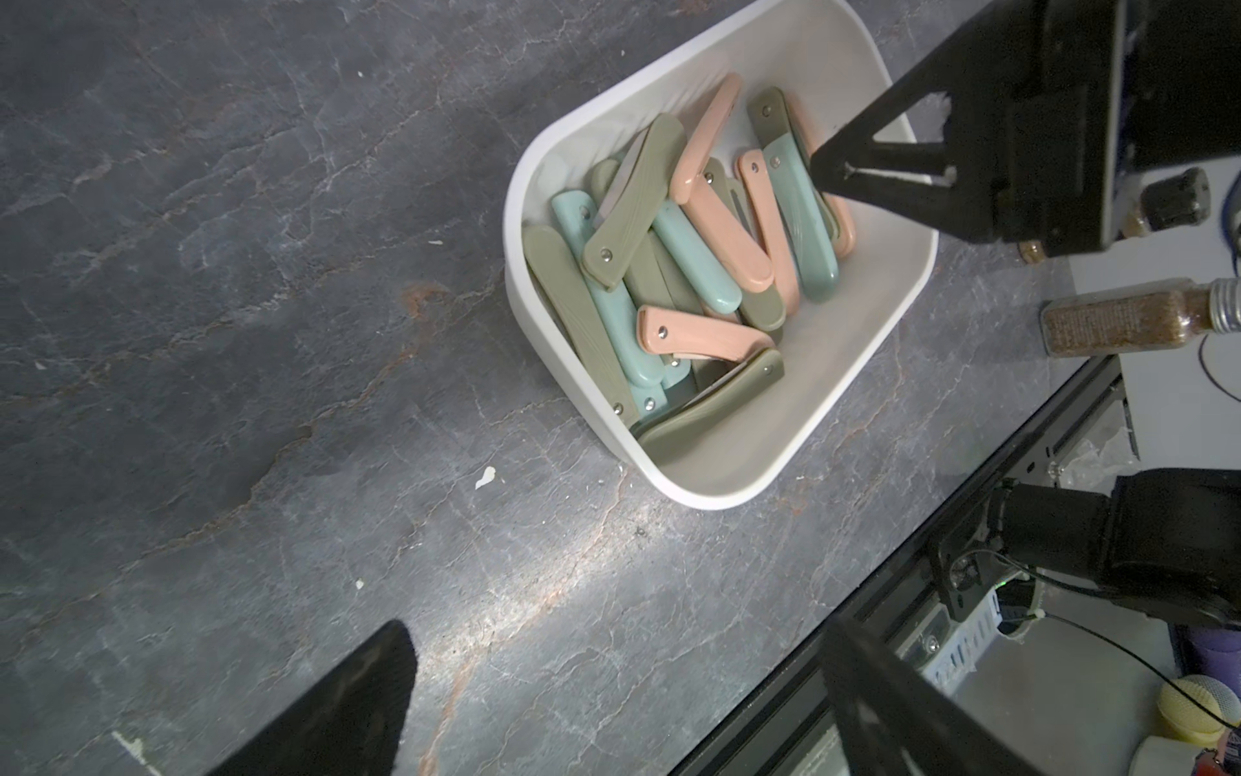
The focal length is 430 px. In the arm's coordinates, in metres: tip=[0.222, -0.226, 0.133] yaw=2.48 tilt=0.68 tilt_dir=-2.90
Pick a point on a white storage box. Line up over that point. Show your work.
White storage box: pixel (799, 46)
Spot straight below the gripper: (498, 517)
Gap right in the image ≈ 0.160 m
Gap up in the image ≈ 0.242 m
Image right, in the arm's axes = (cos(yaw), sin(yaw)) = (cos(2.48), sin(2.48)) = (-0.789, 0.614)
Image up, in the arm's axes = (-sin(yaw), cos(yaw)) = (-0.614, -0.789)
Move = gap right * image right + gap up * image up = 0.160 * (-0.789, 0.614) + 0.242 * (-0.614, -0.789) = (-0.275, -0.093) m
Goal = tip + move = (0.222, -0.226) + (-0.275, -0.093) = (-0.053, -0.319) m
Length of the move = sqrt((-0.275)^2 + (-0.093)^2) = 0.290 m
Lined up to begin with (within 0.02 m)? 0.290 >= 0.02, so no
